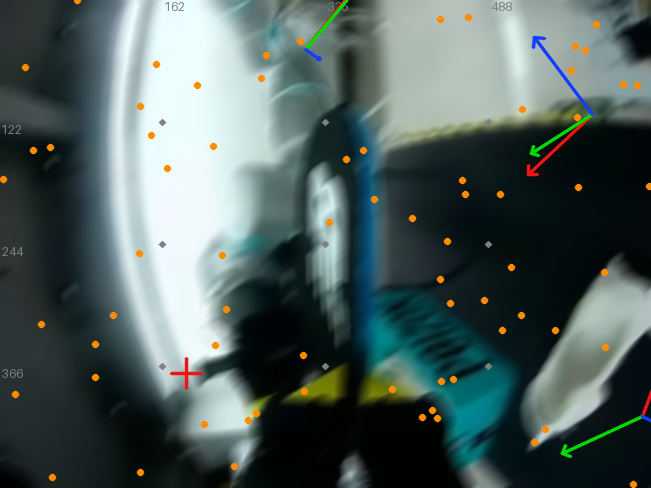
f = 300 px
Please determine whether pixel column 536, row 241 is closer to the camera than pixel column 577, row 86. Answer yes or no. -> Yes.
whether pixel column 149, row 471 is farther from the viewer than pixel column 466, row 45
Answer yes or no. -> Yes.
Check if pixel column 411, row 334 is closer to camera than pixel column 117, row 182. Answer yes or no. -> Yes.
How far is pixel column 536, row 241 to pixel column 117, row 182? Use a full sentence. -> The vector from pixel column 536, row 241 to pixel column 117, row 182 has a length of 302cm.
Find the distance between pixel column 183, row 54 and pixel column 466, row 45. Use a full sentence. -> Pixel column 466, row 45 lies at a distance from pixel column 183, row 54 of about 271cm.
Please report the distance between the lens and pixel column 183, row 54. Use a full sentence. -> Pixel column 183, row 54 sits 241cm from the camera.
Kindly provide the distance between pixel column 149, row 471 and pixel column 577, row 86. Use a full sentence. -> From pixel column 149, row 471 to pixel column 577, row 86 it is 451cm.
